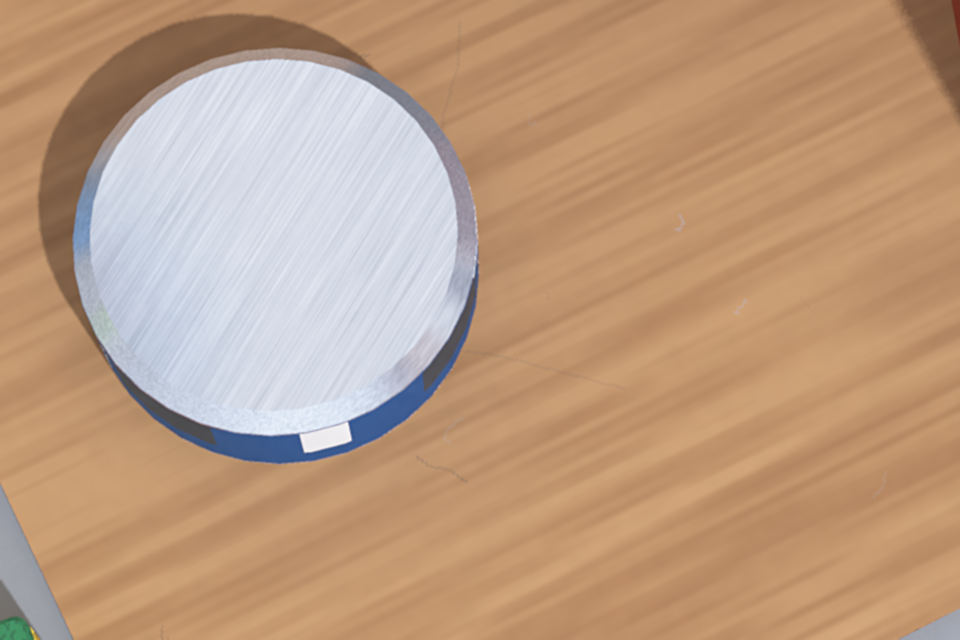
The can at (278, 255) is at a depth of 68.2 cm.
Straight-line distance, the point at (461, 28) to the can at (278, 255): 8.2 cm.
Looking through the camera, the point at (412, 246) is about 68.2 cm away.
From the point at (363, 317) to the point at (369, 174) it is 3.1 cm.
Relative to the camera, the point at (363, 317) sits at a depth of 67.8 cm.
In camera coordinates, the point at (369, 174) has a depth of 68.6 cm.
